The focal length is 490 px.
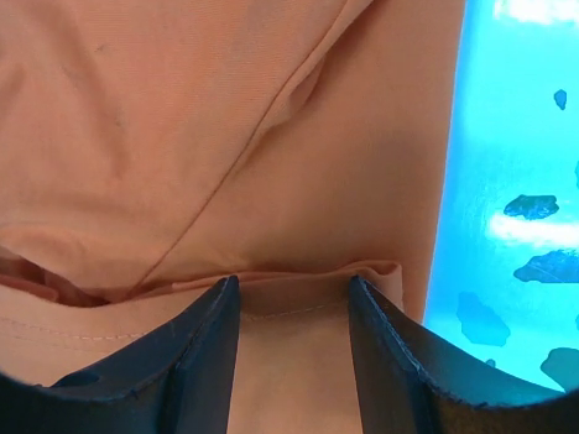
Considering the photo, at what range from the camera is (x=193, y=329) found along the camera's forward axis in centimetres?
9.8

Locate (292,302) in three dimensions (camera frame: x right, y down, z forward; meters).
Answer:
(0.001, 0.027, 0.154)

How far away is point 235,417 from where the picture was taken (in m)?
0.178

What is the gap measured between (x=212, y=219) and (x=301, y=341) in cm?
5.1

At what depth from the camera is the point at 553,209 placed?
0.135 m

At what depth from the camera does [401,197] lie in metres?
0.137

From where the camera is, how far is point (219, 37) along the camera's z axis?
13.2cm

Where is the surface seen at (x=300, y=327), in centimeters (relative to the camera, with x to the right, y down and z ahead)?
(0.4, 3.6, 16.0)

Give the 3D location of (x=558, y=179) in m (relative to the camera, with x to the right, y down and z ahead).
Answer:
(0.074, -0.010, 0.132)

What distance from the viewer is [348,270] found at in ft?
0.476

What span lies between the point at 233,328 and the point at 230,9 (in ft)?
0.276

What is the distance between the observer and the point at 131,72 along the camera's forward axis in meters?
0.143

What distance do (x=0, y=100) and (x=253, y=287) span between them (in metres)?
0.099

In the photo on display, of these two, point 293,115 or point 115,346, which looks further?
point 115,346

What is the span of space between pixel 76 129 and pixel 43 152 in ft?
0.049

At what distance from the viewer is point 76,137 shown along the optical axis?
0.152 meters

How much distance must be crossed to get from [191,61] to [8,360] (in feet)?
0.464

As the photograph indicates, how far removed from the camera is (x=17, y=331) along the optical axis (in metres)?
0.181

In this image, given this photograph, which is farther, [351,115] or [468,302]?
[468,302]

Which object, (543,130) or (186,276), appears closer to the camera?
(543,130)

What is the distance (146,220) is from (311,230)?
2.04 inches
